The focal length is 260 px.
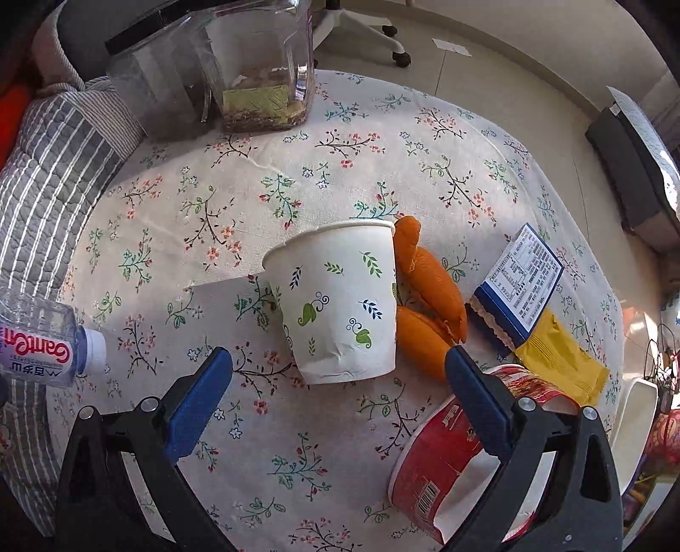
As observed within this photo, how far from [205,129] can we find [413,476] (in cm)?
34.9

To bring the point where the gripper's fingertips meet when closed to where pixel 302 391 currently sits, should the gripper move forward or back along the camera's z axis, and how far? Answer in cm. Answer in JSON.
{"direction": "forward", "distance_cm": 3.3}

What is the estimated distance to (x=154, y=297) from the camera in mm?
174

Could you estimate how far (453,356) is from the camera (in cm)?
9.9

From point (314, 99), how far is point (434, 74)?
0.74 m

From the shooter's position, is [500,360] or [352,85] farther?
[352,85]

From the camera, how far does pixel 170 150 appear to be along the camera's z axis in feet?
0.70

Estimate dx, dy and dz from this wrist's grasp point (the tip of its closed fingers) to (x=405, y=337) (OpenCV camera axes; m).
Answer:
(0.039, 0.000, 0.025)

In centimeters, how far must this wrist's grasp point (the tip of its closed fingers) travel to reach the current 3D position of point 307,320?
2.3

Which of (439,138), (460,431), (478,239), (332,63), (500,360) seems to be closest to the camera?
(460,431)

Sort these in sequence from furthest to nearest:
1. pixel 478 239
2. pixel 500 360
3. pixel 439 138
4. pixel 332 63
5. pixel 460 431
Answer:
pixel 332 63 → pixel 439 138 → pixel 478 239 → pixel 500 360 → pixel 460 431

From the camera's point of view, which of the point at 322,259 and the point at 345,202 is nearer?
the point at 322,259

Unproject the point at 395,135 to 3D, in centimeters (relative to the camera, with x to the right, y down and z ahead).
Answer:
(5.3, -13.5, 22.0)

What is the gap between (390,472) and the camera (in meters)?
0.15

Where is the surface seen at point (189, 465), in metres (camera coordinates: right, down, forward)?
(-0.117, 0.146, 0.139)

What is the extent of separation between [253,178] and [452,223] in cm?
16.9

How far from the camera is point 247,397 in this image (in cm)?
15.9

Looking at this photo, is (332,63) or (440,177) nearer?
(440,177)

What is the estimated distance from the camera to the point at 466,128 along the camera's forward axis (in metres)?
0.23

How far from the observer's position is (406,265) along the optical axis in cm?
16.6

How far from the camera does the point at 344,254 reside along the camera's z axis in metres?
0.13

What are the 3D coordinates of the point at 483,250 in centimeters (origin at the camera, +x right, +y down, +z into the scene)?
(11.7, -2.2, 19.1)

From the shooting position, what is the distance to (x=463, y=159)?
0.22 metres

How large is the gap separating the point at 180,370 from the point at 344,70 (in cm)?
85.3

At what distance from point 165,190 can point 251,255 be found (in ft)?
0.40

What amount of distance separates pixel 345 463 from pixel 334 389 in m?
0.06

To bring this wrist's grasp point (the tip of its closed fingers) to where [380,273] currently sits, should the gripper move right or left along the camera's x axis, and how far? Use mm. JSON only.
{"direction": "right", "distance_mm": 19}
